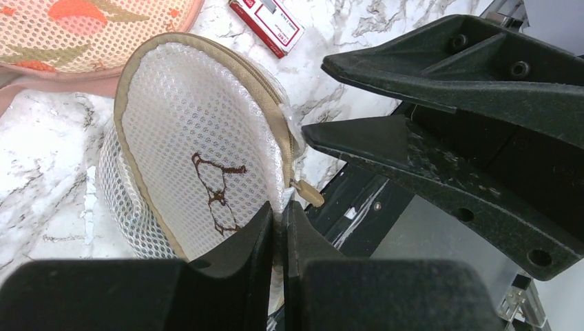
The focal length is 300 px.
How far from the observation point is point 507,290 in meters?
0.634

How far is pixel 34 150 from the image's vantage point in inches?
8.50

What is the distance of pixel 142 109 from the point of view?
0.163 meters

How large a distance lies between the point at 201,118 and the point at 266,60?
0.185 metres

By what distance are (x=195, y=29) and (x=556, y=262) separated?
0.293 metres

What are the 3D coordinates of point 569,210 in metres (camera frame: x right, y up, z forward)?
(0.114, -0.017, 0.122)

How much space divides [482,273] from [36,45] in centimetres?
70.7

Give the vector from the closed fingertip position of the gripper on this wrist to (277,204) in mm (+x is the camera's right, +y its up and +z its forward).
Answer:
(0, 4, -24)

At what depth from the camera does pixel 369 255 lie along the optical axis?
0.403 meters

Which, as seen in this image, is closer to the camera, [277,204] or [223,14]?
[277,204]

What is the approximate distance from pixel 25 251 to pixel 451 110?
291 millimetres

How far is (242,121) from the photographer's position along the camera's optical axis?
13.0cm

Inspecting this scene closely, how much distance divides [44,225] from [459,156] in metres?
0.286

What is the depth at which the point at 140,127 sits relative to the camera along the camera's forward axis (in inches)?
6.63

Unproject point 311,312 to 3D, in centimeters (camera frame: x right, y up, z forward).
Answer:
(0.2, -1.5, 3.1)

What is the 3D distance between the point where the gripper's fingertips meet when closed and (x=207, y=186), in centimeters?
3.9

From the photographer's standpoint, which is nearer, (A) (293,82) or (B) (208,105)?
(B) (208,105)

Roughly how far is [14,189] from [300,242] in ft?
0.779

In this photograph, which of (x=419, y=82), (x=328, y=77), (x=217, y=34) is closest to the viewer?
(x=419, y=82)

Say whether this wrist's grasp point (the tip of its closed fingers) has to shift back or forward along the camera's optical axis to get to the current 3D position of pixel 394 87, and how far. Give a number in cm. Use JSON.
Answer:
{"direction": "back", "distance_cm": 4.0}

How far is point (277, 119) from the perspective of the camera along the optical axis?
0.416ft

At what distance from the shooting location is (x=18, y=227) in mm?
215

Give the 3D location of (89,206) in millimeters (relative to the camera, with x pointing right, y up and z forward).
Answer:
(-164, -30, 236)

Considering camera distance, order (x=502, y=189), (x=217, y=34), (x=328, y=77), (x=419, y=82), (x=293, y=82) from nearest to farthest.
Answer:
(x=419, y=82) → (x=502, y=189) → (x=217, y=34) → (x=293, y=82) → (x=328, y=77)

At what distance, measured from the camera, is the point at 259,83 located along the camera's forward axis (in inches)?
5.00

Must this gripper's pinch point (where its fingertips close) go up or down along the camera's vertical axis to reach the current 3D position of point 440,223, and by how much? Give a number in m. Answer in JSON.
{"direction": "down", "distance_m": 0.070}
